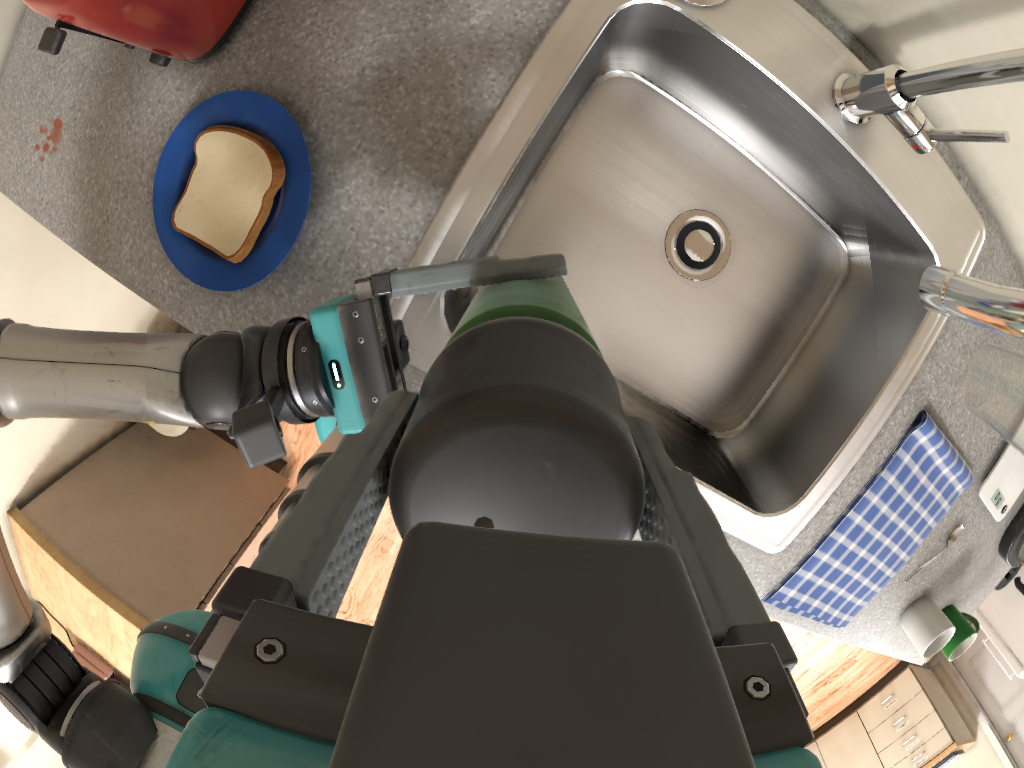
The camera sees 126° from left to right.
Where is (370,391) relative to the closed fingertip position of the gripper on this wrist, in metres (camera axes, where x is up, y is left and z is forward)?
(0.011, 0.086, 0.098)

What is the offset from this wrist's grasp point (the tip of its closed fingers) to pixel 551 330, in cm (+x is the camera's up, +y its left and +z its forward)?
(3.3, -1.1, -1.5)

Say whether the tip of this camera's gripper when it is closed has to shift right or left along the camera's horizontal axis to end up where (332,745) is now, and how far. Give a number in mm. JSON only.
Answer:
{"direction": "left", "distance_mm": 23}

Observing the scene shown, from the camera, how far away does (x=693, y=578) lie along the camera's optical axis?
8.7cm

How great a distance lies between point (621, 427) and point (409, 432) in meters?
0.052

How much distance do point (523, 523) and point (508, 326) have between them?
67mm

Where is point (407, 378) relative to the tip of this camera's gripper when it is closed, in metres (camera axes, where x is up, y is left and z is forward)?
(0.020, 0.100, 0.259)

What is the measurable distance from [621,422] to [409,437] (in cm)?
5.3

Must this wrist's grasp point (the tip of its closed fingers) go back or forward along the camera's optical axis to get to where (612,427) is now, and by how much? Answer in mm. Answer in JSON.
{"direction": "back", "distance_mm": 59}

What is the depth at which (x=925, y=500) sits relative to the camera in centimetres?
46.7

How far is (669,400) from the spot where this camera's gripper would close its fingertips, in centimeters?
49.0

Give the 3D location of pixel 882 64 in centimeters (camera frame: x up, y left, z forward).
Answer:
(32.9, -38.1, 28.9)

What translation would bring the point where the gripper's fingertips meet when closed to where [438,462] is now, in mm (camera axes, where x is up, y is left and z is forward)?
(-4, 20, -60)

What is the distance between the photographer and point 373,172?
1.183 feet

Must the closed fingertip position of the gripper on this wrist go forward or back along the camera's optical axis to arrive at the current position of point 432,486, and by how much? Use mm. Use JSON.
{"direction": "back", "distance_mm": 57}

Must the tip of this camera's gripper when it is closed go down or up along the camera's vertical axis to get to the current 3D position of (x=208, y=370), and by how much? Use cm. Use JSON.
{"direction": "up", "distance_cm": 2.4}

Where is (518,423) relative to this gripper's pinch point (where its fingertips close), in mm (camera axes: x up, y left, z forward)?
(6, 1, -64)

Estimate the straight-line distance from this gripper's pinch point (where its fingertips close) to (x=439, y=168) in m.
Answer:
0.281

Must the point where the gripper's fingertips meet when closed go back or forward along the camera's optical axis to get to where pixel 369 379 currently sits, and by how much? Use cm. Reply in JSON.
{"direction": "forward", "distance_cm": 9.5}

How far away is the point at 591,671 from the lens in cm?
3.2
